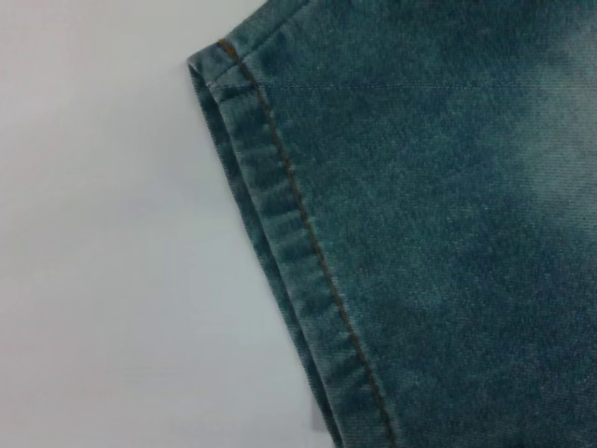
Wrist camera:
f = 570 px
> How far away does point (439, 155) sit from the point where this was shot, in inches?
7.3 inches
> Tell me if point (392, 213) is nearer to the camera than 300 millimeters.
yes
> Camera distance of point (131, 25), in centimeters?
21.4 centimeters
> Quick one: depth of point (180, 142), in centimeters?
21.1 centimeters
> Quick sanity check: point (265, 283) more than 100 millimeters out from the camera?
yes
